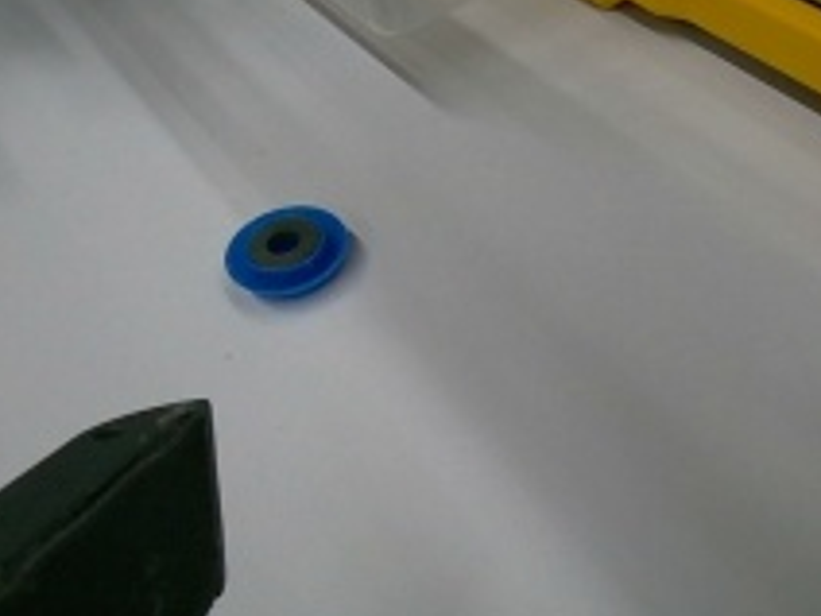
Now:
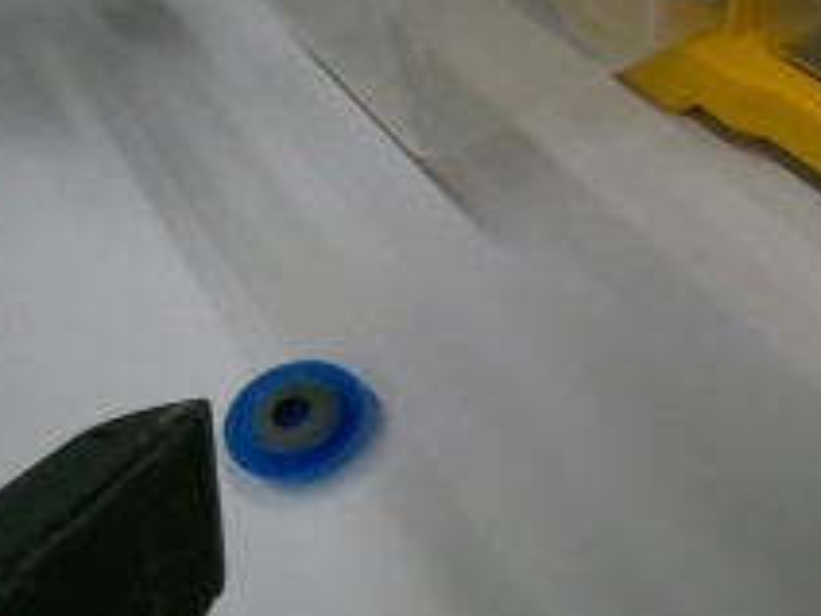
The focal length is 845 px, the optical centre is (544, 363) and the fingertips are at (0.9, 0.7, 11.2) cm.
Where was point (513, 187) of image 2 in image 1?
[466, 74]
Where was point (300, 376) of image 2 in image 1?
[291, 214]
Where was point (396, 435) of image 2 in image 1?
[374, 263]
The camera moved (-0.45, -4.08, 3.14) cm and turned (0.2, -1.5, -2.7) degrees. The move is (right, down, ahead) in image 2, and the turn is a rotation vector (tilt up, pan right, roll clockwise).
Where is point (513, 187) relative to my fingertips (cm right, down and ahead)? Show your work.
In image 1: (466, 74)
Lens distortion: small
With the camera's turn undone = (466, 74) rotated by (-0.2, 1.5, 2.7) degrees = (502, 75)
Parallax in y = 75 - 187 = -112 px
Pixels from centre = 75 - 363 = -288 px
Depth = (focal length · move down - pixels from centre · move ahead) / parallax = (845 · (-4.08) - (-288) · 3.14) / (-112) = (-3447.6 - (-904.32)) / (-112) = -2543.28 / (-112) = 22.7 cm
Right of the camera = (x - centre x) · depth / focal length = (513 - 544) · 22.7 / 845 = -0.8 cm
Down from the camera = (y - centre y) · depth / focal length = (187 - 363) · 22.7 / 845 = -4.7 cm
Offset = (right, down, depth) - fingertips = (-0.8, -4.7, 22.7) - (0.9, 0.7, 11.2) = (-1.7, -5.4, 11.5) cm
Is that point where the fingertips would close? no
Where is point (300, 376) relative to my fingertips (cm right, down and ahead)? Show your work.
In image 1: (291, 214)
Lens distortion: small
With the camera's turn undone = (291, 214) rotated by (-0.2, 1.5, 2.7) degrees = (322, 207)
Parallax in y = 207 - 376 = -169 px
Pixels from centre = 207 - 363 = -156 px
Depth = (focal length · move down - pixels from centre · move ahead) / parallax = (845 · (-4.08) - (-156) · 3.14) / (-169) = (-3447.6 - (-489.84)) / (-169) = -2957.76 / (-169) = 17.5 cm
Right of the camera = (x - centre x) · depth / focal length = (300 - 544) · 17.5 / 845 = -5.1 cm
Down from the camera = (y - centre y) · depth / focal length = (376 - 363) · 17.5 / 845 = 0.3 cm
Offset = (right, down, depth) - fingertips = (-5.1, 0.3, 17.5) - (0.9, 0.7, 11.2) = (-6.0, -0.4, 6.3) cm
Is that point where the fingertips would close? no
